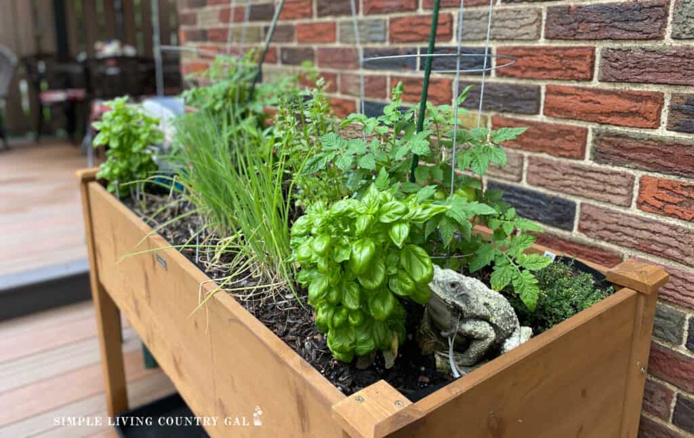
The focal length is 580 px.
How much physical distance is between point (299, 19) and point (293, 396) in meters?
1.61

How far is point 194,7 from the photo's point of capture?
8.83ft

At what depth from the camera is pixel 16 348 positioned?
2.44m

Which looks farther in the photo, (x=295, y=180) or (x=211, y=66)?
(x=211, y=66)

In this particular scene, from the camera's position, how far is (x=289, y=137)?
1.24 meters

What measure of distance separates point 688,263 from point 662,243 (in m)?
0.06

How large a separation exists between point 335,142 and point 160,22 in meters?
8.37

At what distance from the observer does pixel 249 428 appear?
1.02m

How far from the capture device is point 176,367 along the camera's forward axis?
1.33 meters

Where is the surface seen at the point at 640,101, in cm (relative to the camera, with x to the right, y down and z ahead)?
(59, -24, 115)

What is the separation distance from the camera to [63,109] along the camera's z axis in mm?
7277

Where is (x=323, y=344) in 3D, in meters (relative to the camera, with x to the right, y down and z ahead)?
(-0.04, 0.21, 0.97)

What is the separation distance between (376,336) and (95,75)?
255 inches

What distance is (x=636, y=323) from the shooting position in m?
1.06

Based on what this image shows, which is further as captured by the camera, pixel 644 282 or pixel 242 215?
pixel 242 215

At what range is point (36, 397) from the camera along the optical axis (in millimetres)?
2111

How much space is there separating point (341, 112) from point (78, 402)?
143cm

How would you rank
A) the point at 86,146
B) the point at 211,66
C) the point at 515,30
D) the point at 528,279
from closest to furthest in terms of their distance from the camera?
1. the point at 528,279
2. the point at 515,30
3. the point at 211,66
4. the point at 86,146

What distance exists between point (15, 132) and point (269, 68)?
6.42 meters

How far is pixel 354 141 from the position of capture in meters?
1.03

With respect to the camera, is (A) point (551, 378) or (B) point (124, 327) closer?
(A) point (551, 378)

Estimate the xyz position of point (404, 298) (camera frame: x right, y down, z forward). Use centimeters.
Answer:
(11, 15, 105)

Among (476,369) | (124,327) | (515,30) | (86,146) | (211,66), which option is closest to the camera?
(476,369)
